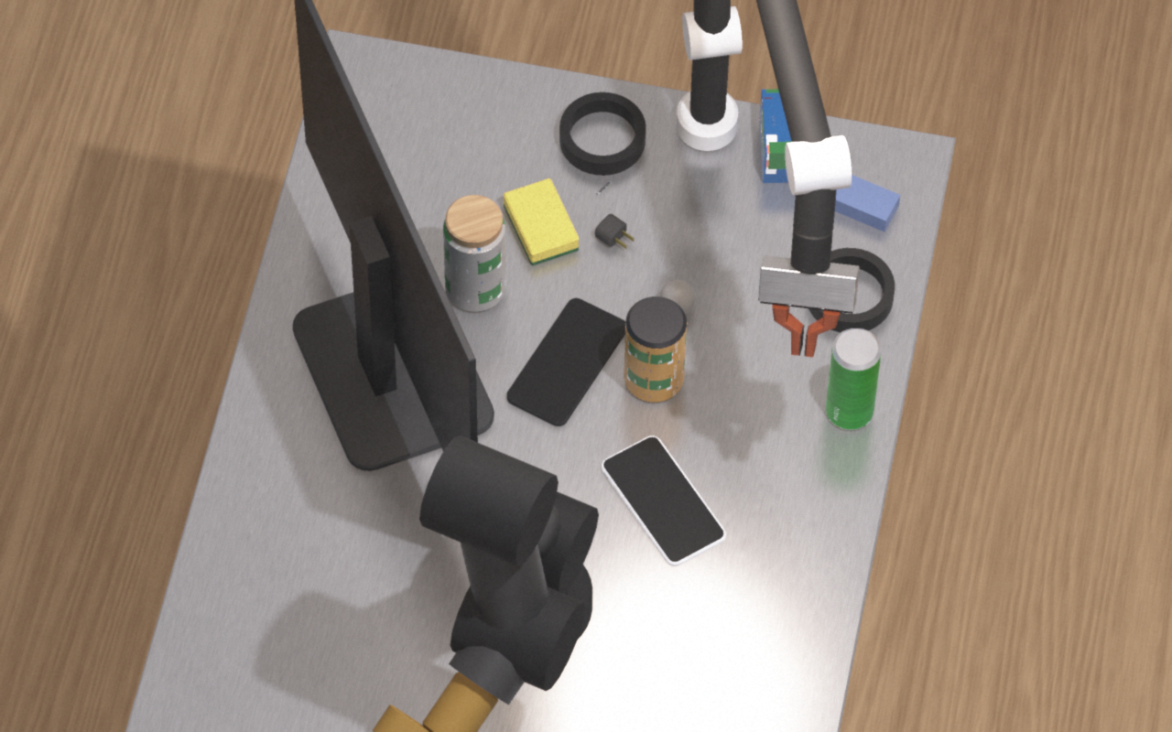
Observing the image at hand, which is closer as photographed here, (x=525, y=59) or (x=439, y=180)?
(x=439, y=180)

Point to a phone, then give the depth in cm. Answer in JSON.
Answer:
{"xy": [663, 500], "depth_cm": 486.6}

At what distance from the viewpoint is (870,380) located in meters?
4.838

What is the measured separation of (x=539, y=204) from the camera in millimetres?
5042

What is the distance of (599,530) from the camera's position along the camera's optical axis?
4856mm

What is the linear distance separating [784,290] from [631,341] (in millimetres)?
332

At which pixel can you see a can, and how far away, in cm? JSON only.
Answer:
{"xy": [852, 379], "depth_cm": 482.7}

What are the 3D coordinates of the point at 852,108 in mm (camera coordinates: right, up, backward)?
(372, 359, -6276)

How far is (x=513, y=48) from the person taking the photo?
6.324m

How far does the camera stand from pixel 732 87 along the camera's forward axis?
629.3 centimetres

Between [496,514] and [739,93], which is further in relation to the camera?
[739,93]

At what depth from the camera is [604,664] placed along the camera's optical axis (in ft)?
15.653

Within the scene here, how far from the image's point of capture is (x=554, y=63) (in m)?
6.311

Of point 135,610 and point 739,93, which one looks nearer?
point 135,610

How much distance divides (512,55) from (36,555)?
1.013 m

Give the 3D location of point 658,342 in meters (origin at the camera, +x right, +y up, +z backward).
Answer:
(0.078, 0.025, -4.836)

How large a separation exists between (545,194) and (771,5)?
0.582m

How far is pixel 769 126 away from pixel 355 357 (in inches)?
21.15

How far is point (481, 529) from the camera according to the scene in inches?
172.73
